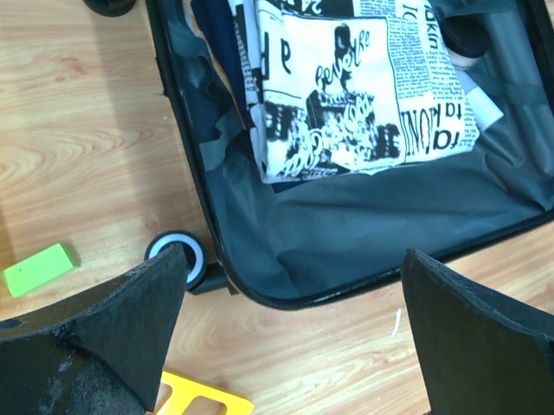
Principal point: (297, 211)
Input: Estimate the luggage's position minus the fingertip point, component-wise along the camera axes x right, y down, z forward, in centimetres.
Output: (1.7, 1.3, 22.9)
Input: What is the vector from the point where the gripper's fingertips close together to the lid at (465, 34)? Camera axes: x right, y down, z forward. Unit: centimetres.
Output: (19.4, -22.1, 27.7)
